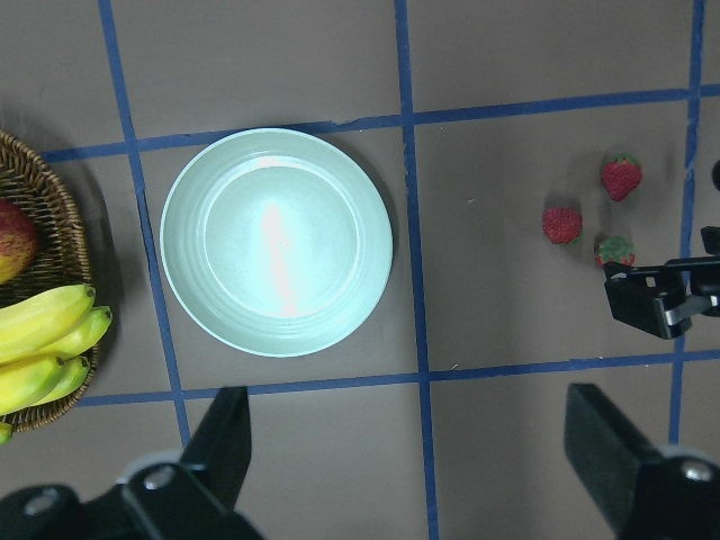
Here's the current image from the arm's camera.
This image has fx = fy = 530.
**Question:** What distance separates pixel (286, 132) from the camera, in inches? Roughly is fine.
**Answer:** ~17 in

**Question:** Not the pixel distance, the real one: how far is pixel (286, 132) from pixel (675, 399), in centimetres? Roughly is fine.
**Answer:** ~44 cm

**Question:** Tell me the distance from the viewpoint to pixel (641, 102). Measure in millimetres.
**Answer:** ~437 mm

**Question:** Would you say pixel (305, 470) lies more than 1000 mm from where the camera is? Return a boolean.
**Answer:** False

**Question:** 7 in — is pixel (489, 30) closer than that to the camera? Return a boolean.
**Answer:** False

